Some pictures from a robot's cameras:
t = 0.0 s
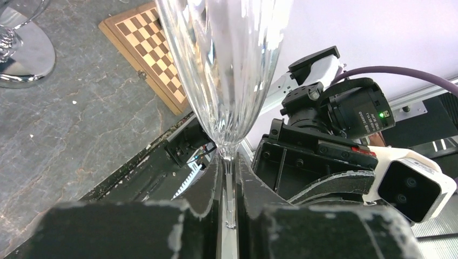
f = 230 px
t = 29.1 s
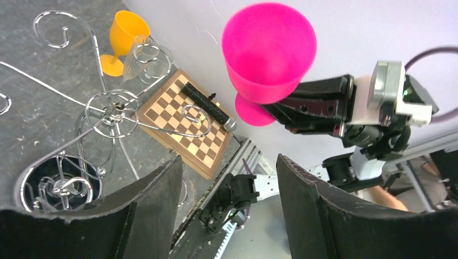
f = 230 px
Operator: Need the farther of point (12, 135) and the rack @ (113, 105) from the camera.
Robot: point (12, 135)
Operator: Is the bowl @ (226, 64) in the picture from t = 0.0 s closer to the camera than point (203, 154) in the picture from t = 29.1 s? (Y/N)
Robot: Y.
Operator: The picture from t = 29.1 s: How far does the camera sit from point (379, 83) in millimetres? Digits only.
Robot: 235
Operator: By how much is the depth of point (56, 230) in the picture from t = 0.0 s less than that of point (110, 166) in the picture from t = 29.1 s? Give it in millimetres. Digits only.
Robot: 517
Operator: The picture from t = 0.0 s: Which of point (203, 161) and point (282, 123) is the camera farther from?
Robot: point (203, 161)
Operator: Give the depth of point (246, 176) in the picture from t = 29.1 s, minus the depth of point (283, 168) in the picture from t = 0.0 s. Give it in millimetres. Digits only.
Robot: 422
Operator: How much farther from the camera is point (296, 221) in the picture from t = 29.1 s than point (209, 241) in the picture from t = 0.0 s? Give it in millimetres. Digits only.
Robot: 52
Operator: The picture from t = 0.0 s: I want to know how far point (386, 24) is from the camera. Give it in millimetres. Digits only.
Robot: 680
